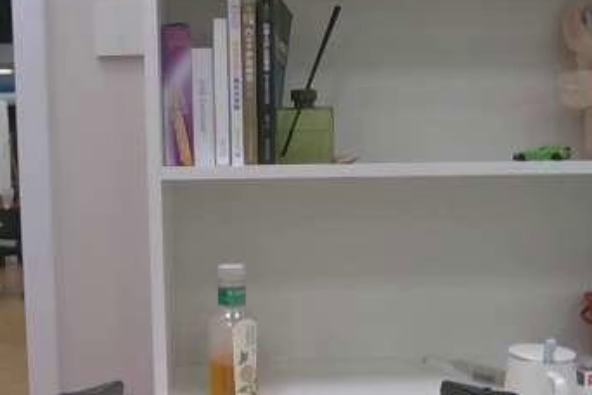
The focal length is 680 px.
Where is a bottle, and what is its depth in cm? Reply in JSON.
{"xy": [232, 331], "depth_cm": 95.2}
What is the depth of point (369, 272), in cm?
119.5
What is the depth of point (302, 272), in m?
1.191
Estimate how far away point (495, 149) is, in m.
1.183
